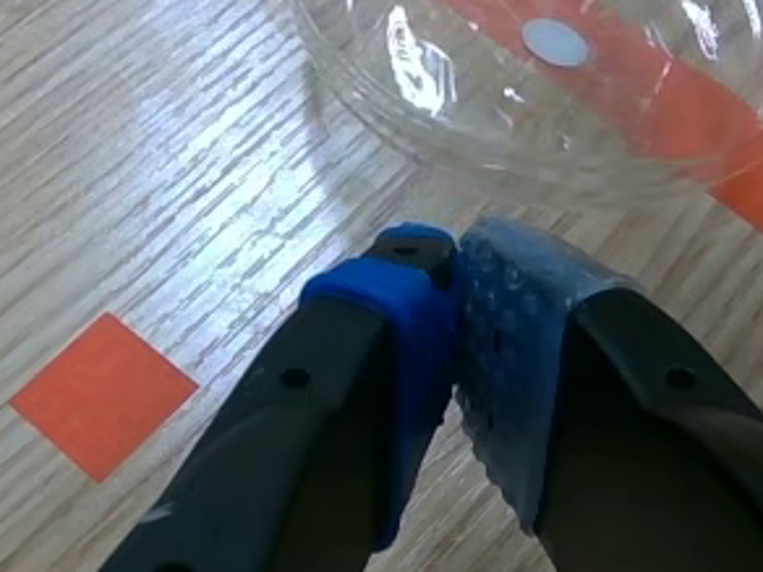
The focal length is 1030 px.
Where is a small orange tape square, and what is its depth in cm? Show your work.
Pixel: (103, 393)
Edges: (54, 444), (150, 348)
Size in pixels = √((150 − 54)² + (444 − 348)²) = 136 px
Real size ≈ 1.9 cm
Distance = focal length × real size ÷ size in pixels = 1030 × 1.9 ÷ 136 = 14.4 cm
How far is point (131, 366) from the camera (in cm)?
15.4
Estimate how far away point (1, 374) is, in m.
0.154
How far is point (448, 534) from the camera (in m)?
0.142
